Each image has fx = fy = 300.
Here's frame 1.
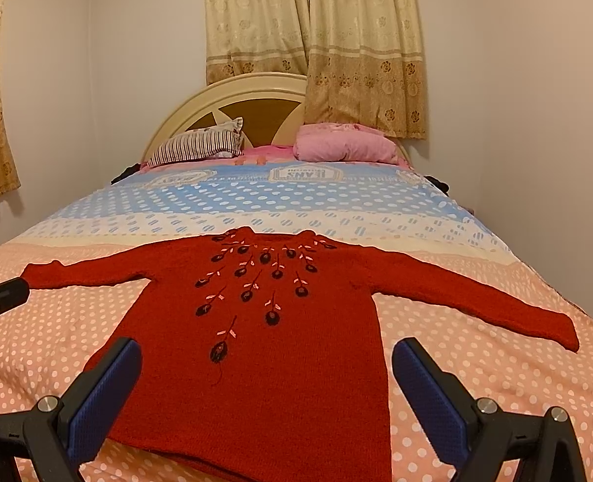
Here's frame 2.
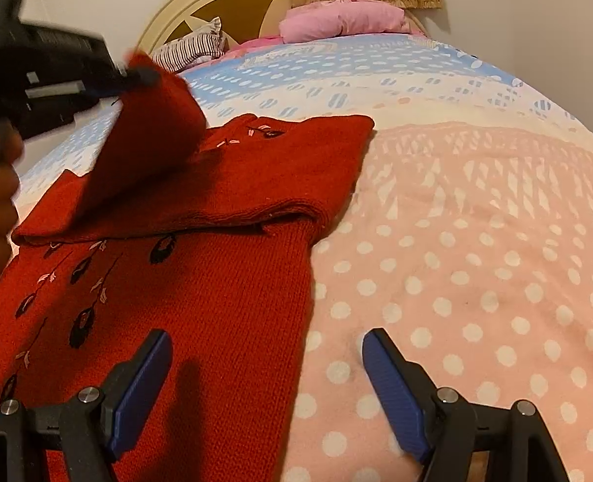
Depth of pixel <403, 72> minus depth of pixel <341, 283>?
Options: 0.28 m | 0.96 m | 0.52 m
0.28 m
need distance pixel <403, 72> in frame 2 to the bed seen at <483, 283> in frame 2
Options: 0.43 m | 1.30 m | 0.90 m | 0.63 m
0.43 m
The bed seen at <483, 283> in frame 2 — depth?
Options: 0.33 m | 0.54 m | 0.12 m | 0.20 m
0.12 m
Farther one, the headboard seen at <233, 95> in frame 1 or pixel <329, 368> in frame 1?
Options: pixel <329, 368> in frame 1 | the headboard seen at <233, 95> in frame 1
the headboard seen at <233, 95> in frame 1
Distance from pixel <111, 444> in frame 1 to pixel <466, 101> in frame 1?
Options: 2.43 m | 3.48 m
2.43 m
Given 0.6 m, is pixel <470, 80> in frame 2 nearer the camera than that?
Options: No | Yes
Yes
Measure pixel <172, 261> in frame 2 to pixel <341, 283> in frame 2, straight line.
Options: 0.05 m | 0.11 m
0.11 m
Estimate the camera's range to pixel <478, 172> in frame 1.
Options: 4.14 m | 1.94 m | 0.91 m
1.94 m
